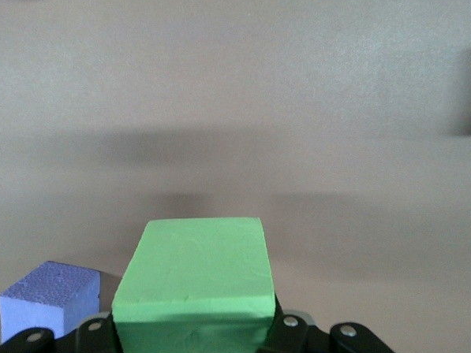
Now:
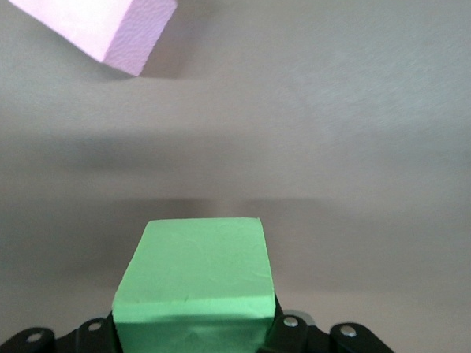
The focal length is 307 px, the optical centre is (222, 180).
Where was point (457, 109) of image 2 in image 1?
[358, 15]
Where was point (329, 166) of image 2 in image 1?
[238, 78]
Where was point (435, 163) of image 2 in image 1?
[339, 71]
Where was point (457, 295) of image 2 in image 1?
[367, 205]
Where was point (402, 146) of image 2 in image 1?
[307, 54]
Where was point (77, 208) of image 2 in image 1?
[16, 127]
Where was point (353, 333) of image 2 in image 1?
on the gripper
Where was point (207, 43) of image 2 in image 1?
out of view
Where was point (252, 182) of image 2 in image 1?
[167, 96]
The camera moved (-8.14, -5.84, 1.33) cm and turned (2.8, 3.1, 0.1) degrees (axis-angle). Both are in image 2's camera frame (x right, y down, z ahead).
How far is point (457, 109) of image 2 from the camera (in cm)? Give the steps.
Match in image 1: (358, 15)
Lens distortion: small
With the camera's turn undone = (358, 15) rotated by (-2.8, -3.1, -0.1) degrees = (335, 37)
Parallax in x = 335 - 457 = -122 px
Pixels from centre = 335 - 222 = 113 px
Depth = (focal length · move right - pixels from centre · move ahead) / parallax = (307 · (-8.14) - 113 · 1.33) / (-122) = (-2498.98 - 150.29) / (-122) = -2649.27 / (-122) = 21.7 cm
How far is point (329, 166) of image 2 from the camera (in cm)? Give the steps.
Match in image 1: (238, 78)
Lens distortion: small
With the camera's turn undone = (238, 78) rotated by (-2.8, -3.1, -0.1) degrees = (221, 95)
Parallax in x = 221 - 329 = -108 px
Pixels from centre = 221 - 222 = -1 px
Depth = (focal length · move right - pixels from centre · move ahead) / parallax = (307 · (-8.14) - (-1) · 1.33) / (-108) = (-2498.98 - (-1.33)) / (-108) = -2497.65 / (-108) = 23.1 cm
